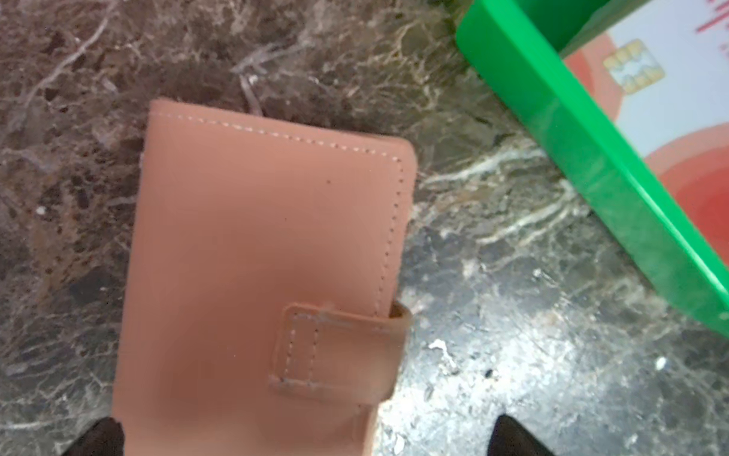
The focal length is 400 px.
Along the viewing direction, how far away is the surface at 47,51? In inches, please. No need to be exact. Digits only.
4

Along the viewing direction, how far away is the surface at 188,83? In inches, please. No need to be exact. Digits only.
5

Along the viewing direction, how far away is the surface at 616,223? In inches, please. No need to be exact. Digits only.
5

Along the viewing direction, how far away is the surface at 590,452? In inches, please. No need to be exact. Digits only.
6

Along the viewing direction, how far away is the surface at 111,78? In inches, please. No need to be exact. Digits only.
4

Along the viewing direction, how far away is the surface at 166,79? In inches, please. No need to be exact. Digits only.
4

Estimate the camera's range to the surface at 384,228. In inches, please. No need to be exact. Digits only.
4

